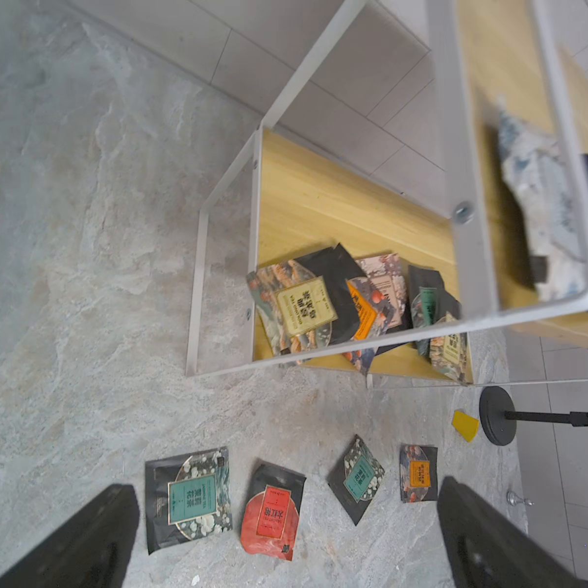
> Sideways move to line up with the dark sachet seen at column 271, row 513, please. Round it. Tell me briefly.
Maybe 0.02 meters left.
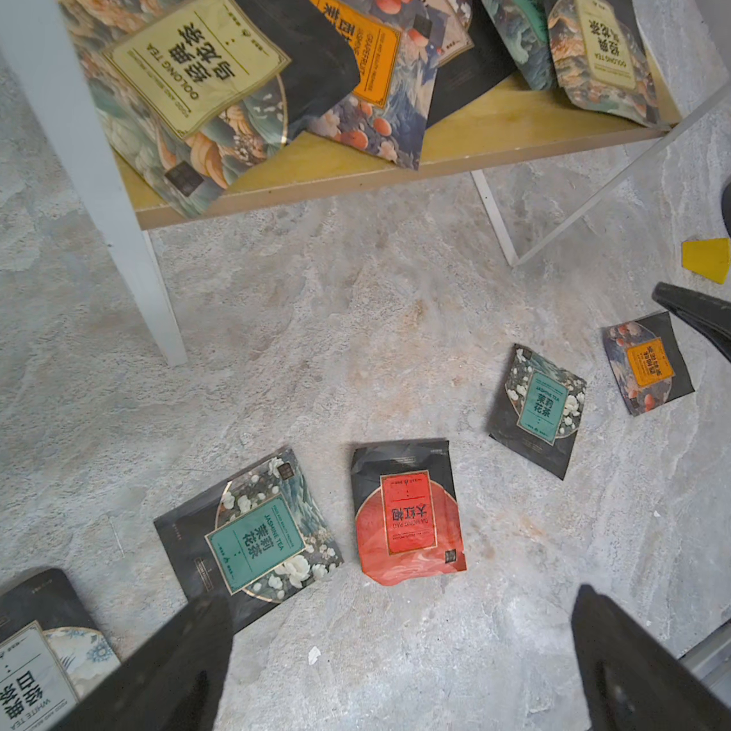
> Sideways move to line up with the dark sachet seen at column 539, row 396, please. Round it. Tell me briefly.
Maybe 0.11 meters right.
